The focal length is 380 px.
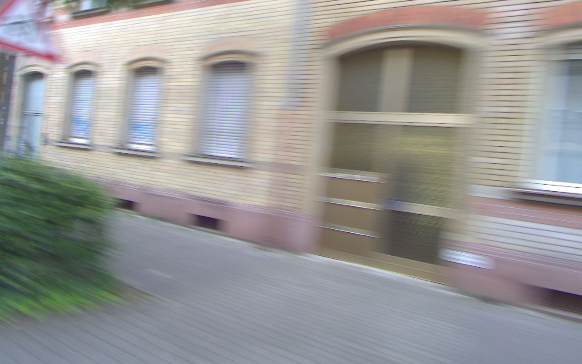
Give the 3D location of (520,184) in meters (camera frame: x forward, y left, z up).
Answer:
(5.15, -2.97, -0.04)

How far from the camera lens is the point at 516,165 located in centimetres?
520

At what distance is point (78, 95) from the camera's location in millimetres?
9858

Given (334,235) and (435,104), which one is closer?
(435,104)

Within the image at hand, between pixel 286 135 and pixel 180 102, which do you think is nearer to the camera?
pixel 286 135

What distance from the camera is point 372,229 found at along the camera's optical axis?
6201 millimetres

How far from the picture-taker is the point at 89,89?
381 inches

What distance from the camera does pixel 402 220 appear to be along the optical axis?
604 centimetres

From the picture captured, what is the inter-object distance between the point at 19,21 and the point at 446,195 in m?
5.65

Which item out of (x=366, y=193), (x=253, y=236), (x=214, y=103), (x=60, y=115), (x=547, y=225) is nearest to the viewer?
(x=547, y=225)

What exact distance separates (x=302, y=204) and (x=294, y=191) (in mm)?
286

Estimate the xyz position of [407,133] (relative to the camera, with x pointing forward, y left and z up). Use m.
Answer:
(6.02, -1.80, 0.72)

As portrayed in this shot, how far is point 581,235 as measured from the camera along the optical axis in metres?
4.90

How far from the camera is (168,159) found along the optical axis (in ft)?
26.4

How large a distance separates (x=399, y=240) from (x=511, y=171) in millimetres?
1780

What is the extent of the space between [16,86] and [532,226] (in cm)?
1321

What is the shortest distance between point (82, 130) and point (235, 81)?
4986mm

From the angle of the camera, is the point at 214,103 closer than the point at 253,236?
No

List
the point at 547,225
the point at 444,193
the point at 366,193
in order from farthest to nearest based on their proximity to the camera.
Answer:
the point at 366,193, the point at 444,193, the point at 547,225

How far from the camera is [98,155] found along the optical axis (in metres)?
9.14

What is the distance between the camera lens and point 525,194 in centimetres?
510

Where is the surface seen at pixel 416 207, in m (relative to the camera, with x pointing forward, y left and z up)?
(5.91, -1.90, -0.37)

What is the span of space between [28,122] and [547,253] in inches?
506
